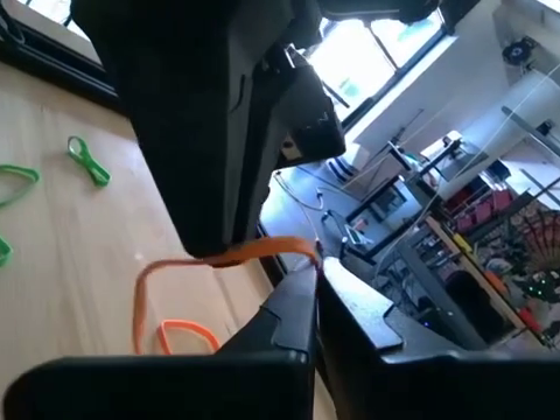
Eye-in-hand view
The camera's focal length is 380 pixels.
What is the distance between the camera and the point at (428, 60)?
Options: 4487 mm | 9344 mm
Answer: 4487 mm
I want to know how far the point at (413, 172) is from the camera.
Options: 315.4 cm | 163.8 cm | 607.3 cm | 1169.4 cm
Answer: 315.4 cm
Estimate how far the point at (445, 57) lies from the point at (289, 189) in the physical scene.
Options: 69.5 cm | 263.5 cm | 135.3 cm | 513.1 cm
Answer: 263.5 cm
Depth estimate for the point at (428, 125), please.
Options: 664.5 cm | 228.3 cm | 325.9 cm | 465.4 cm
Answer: 465.4 cm
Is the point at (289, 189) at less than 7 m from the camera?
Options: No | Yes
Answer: Yes
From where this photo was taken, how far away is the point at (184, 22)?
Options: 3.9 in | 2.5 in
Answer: 3.9 in
